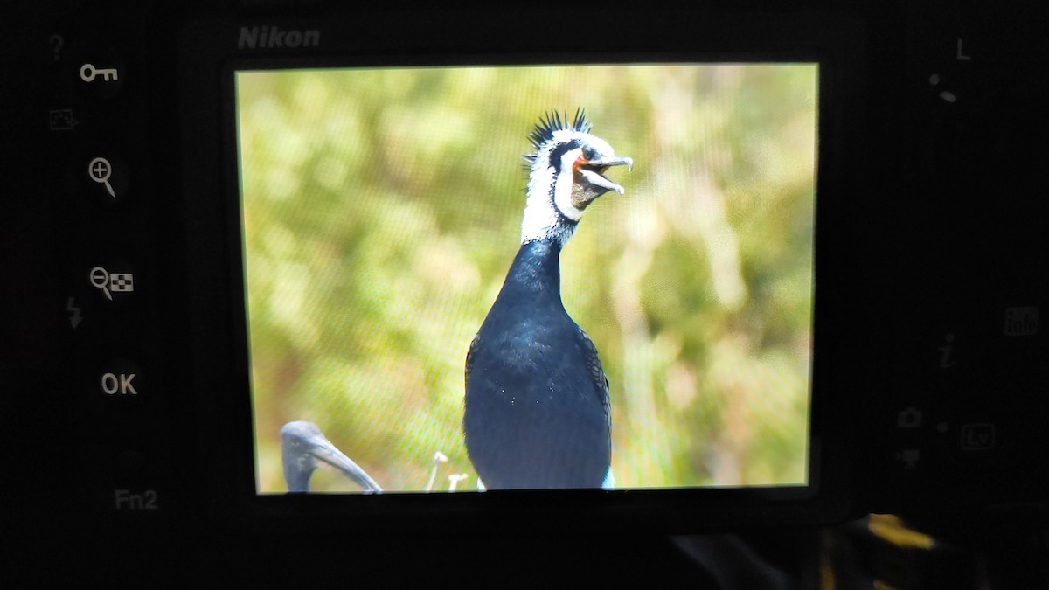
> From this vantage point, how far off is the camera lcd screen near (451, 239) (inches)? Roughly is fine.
That's 4in.
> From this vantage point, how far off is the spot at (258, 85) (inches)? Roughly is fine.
That's 4in.
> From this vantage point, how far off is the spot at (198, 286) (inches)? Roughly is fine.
That's 4in.
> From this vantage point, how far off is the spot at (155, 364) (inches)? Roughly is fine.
That's 4in.
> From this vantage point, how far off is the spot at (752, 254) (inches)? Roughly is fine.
That's 4in.
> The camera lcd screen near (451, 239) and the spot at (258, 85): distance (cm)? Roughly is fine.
My estimate is 3cm.
